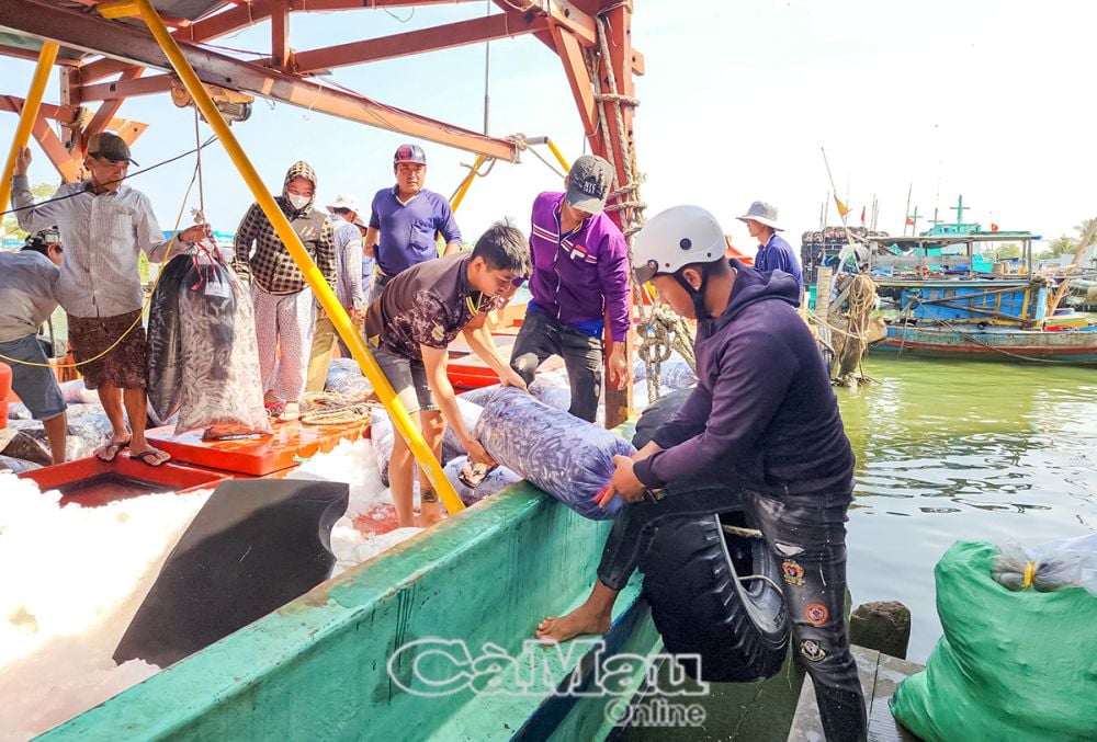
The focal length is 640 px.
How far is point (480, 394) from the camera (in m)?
4.766
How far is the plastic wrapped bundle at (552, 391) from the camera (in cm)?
491.4
